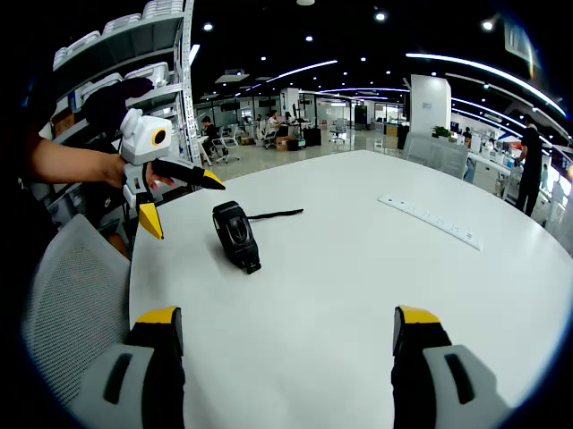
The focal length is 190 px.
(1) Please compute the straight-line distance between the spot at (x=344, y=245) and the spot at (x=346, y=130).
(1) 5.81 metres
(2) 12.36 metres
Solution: 1
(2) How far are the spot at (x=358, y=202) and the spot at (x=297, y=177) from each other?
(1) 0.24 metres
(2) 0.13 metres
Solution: 1
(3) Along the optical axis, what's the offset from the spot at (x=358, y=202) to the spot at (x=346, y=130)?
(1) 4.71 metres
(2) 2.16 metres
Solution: 1
